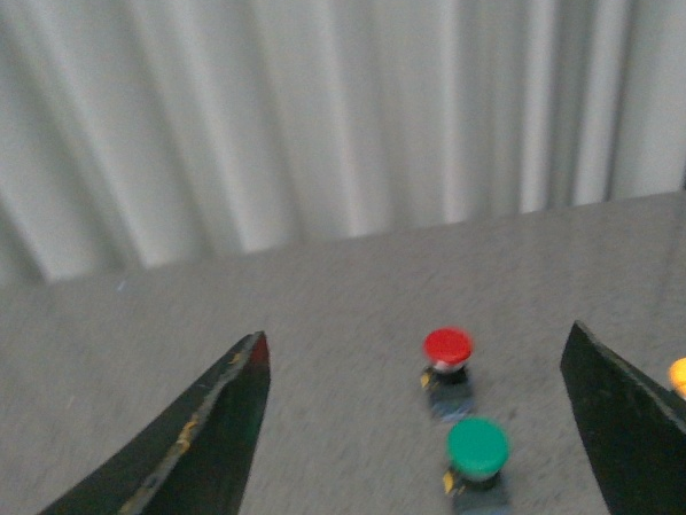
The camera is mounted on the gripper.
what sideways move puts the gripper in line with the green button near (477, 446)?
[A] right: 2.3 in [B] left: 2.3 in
A
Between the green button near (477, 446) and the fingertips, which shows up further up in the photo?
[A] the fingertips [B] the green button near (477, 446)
A
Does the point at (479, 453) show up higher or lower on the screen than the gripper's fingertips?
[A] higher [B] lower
B
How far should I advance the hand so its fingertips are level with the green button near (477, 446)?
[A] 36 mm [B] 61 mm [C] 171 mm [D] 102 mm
D
